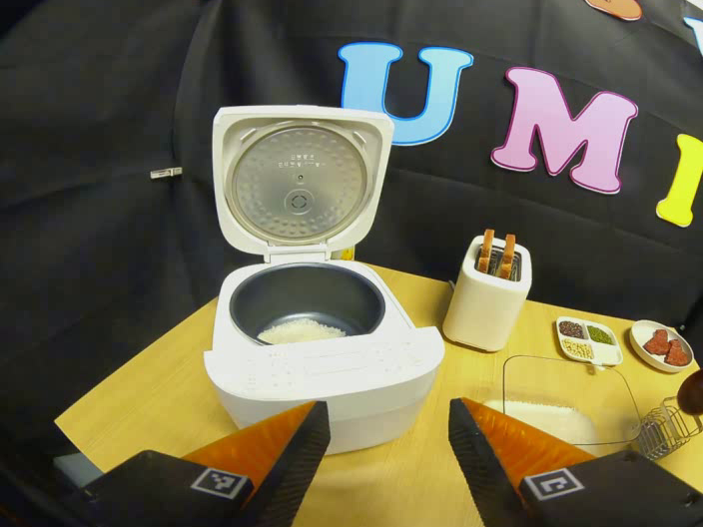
The distance from the camera to the surface at (356, 488) comes out to 0.28 m.
The distance from the camera to the surface at (518, 40) comes out to 0.48 m.
The distance from the camera to the surface at (345, 381) comes out to 0.24 m.
The distance from the camera to the surface at (489, 386) comes out to 0.45 m.
The distance from the camera to the surface at (320, 363) comes out to 0.25 m.
The distance from the camera to the surface at (402, 377) comes out to 0.25 m.
